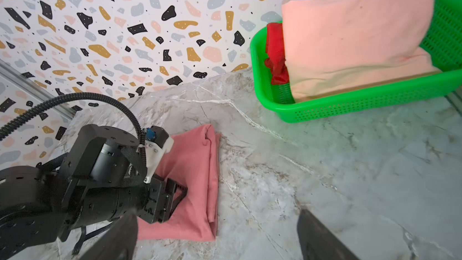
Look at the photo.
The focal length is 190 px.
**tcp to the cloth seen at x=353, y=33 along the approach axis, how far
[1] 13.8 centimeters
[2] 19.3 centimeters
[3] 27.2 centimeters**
3

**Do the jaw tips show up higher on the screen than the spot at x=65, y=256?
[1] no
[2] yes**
2

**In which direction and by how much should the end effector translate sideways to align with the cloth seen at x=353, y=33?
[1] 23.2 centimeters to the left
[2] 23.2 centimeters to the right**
2

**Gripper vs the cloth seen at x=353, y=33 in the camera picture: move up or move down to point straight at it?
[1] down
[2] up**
2

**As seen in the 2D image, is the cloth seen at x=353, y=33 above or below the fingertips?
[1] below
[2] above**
2

